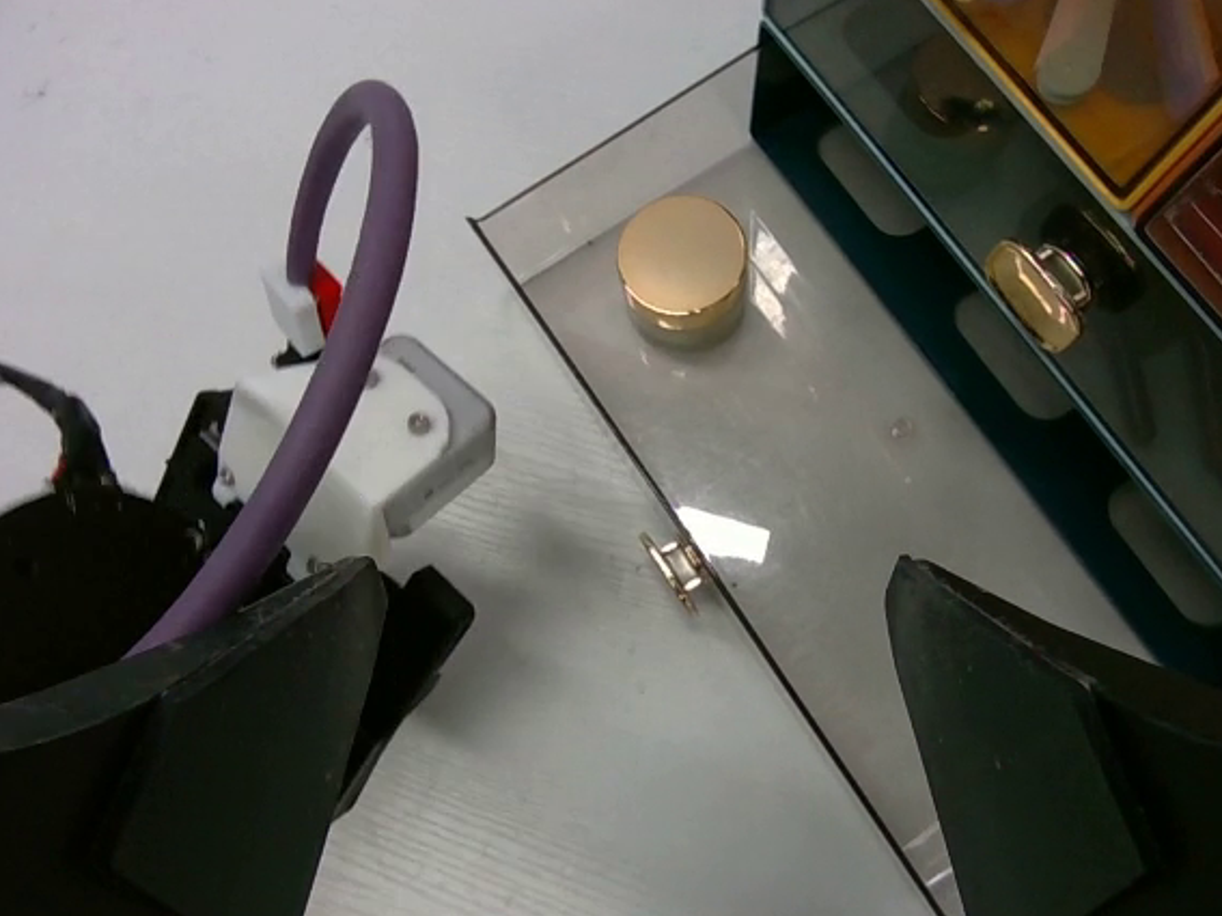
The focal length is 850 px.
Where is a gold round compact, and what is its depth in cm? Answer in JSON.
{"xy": [682, 248], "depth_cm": 35.5}
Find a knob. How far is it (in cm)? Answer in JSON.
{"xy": [1039, 281], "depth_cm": 26.1}
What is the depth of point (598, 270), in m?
0.41
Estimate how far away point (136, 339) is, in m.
0.41
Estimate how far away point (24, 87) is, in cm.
45.4
